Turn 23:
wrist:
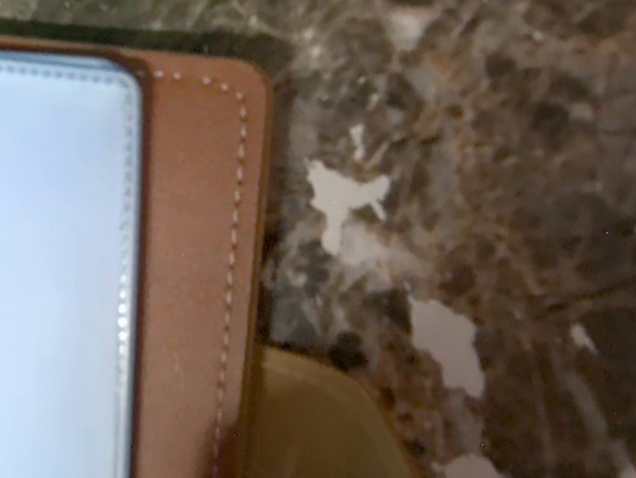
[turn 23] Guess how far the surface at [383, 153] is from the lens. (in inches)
3.7
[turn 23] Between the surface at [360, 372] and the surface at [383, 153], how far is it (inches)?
1.2
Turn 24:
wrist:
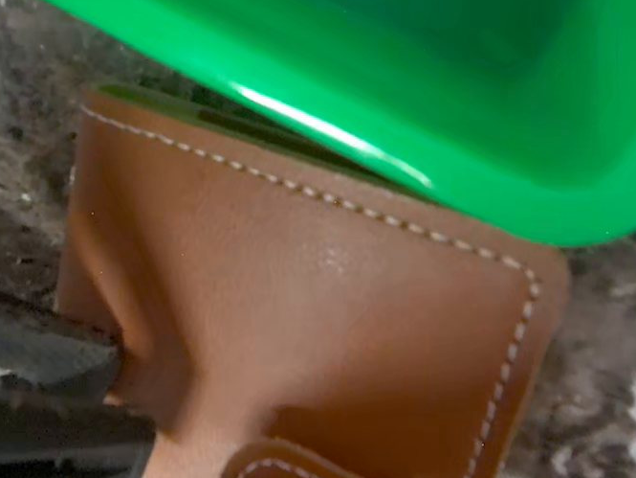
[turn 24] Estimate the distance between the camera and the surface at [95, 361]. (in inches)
4.2
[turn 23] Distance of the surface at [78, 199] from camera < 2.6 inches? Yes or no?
No
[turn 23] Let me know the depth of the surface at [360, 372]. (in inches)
4.0
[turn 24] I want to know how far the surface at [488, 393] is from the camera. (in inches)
3.7
